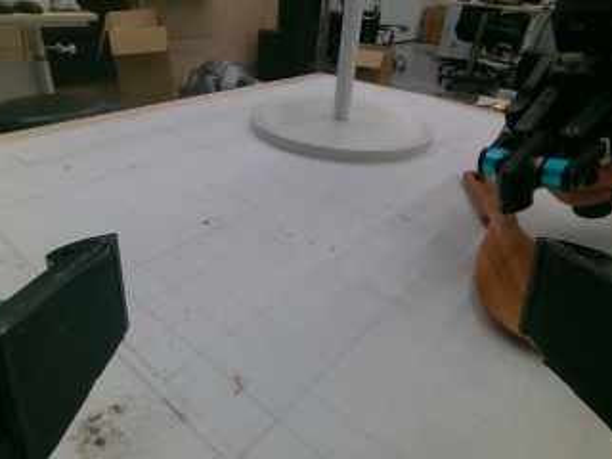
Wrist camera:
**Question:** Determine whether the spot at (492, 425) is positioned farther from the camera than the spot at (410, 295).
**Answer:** No

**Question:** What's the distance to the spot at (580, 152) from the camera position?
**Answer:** Approx. 21.4 centimeters

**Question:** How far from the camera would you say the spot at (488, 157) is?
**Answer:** Approx. 23.0 centimeters

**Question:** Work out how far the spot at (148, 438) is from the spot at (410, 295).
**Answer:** Approx. 15.4 centimeters

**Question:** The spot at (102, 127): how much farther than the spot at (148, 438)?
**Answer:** Approx. 28.8 centimeters

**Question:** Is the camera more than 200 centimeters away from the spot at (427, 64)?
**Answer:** Yes

